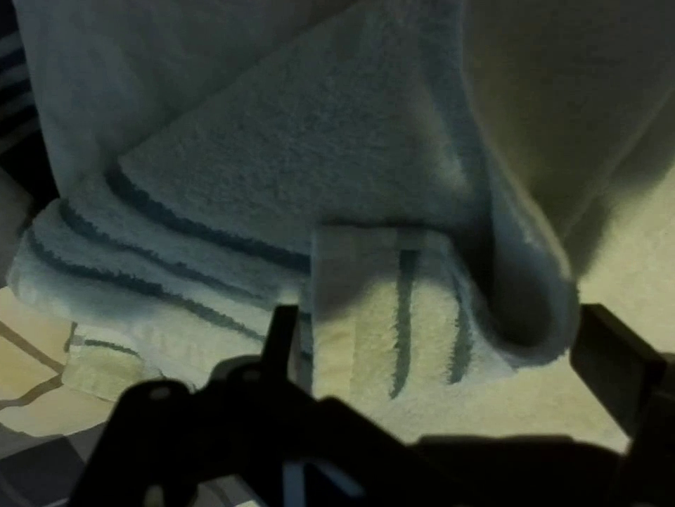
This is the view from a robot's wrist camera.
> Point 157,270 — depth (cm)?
about 20.6 cm
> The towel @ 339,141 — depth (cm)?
about 15.8 cm
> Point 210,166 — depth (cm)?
about 17.1 cm
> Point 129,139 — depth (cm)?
about 18.8 cm
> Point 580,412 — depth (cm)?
about 25.1 cm
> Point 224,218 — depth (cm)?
about 18.1 cm
